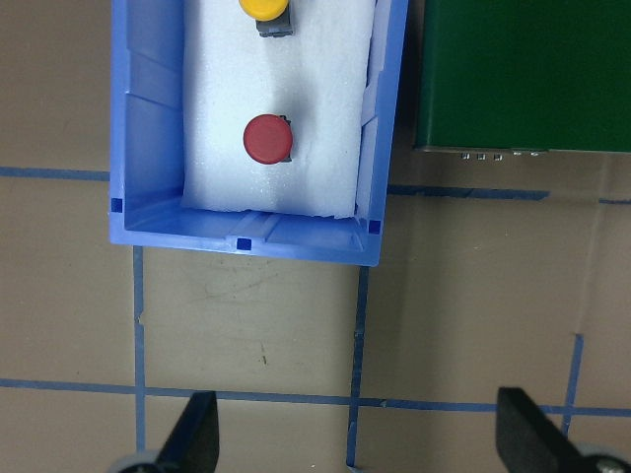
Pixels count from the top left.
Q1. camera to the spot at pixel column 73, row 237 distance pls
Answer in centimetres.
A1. 48.3 centimetres

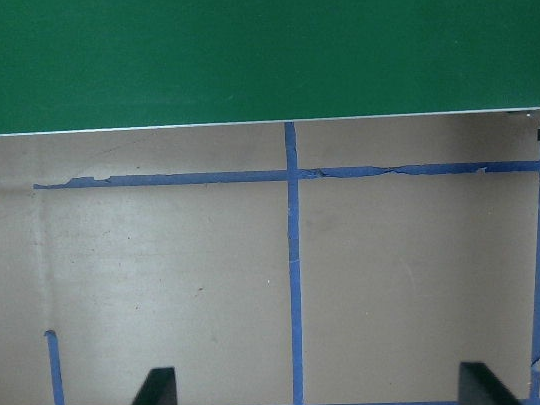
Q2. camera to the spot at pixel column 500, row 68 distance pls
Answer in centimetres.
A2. 35.3 centimetres

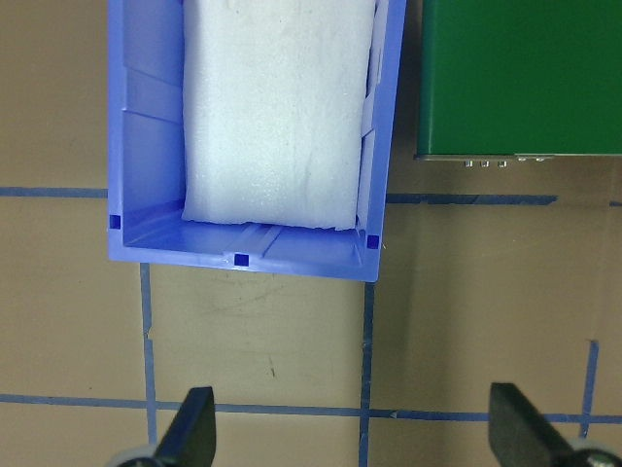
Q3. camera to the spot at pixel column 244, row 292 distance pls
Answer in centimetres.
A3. 48.3 centimetres

